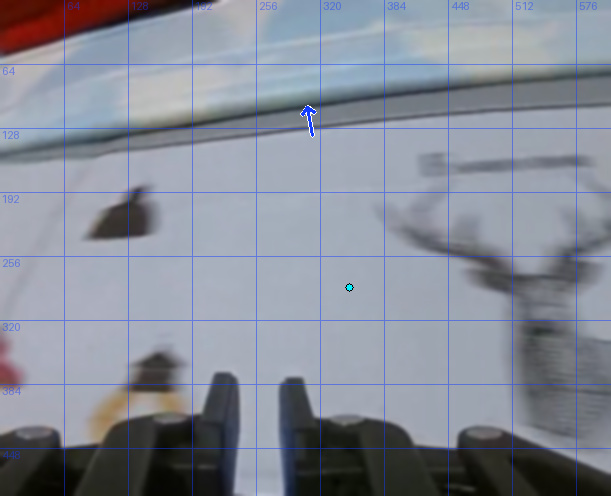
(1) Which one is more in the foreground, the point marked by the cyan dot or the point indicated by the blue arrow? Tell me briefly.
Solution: The point marked by the cyan dot is in front.
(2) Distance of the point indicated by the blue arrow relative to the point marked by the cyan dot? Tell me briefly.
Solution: Just about 8.7 in.
